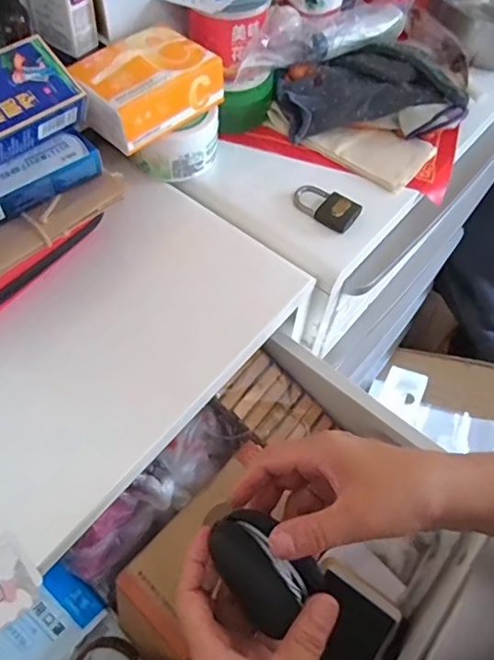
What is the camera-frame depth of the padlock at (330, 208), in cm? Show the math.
Edges: (294, 191), (354, 222)
True size across the view ~ 6.8 cm
Apparent size = sqrt((354 - 294)**2 + (222 - 191)**2) = 68 px
Focal length ~ 520 px
Depth = focal length * true size / apparent size = 520 * 6.8 / 68 = 52.0 cm
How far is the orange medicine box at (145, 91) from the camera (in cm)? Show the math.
Edges: (86, 126), (214, 53)
True size across the view ~ 13.6 cm
Apparent size = sqrt((214 - 86)**2 + (126 - 53)**2) = 147 px
Depth = focal length * true size / apparent size = 520 * 13.6 / 147 = 48.1 cm
